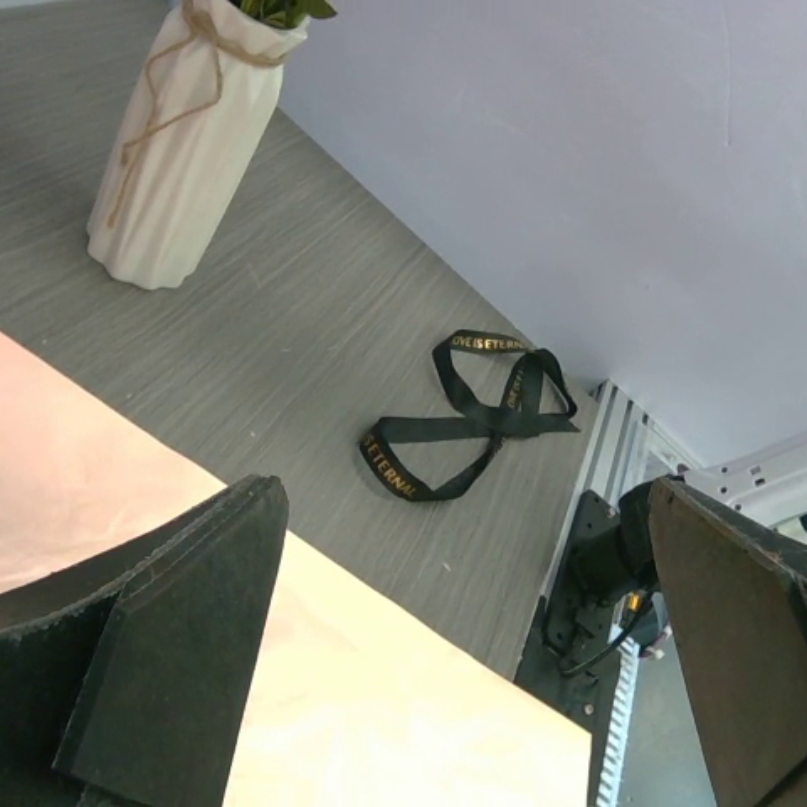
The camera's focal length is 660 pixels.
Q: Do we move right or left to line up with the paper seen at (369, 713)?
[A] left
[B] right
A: [A] left
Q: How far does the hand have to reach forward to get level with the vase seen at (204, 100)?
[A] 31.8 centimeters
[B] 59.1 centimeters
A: [A] 31.8 centimeters
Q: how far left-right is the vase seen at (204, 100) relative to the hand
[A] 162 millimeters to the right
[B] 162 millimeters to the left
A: [B] 162 millimeters to the left
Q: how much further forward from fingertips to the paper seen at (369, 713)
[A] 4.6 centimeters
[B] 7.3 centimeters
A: [A] 4.6 centimeters
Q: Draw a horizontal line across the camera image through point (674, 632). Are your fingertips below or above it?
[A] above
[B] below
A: [A] above
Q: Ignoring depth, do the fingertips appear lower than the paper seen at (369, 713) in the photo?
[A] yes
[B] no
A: [B] no
